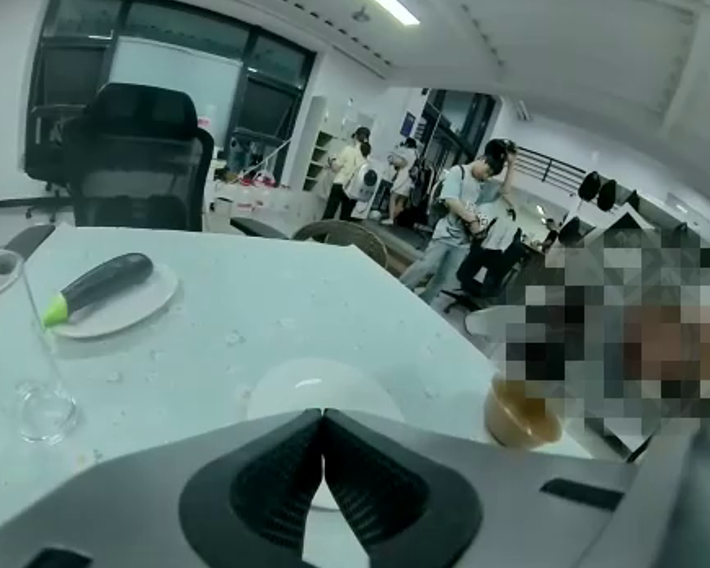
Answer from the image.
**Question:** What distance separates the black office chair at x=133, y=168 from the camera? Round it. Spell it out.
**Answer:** Fifty-five centimetres

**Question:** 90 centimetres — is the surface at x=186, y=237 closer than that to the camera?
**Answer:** Yep

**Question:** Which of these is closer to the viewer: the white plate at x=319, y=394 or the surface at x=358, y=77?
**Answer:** The white plate at x=319, y=394

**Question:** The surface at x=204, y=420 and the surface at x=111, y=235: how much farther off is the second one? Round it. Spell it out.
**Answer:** Fifteen centimetres

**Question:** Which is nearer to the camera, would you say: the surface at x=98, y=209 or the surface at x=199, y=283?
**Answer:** The surface at x=199, y=283

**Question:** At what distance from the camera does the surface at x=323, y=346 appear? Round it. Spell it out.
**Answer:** Thirty centimetres

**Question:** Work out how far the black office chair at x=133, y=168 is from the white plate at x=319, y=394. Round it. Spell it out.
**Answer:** Eighty-seven centimetres

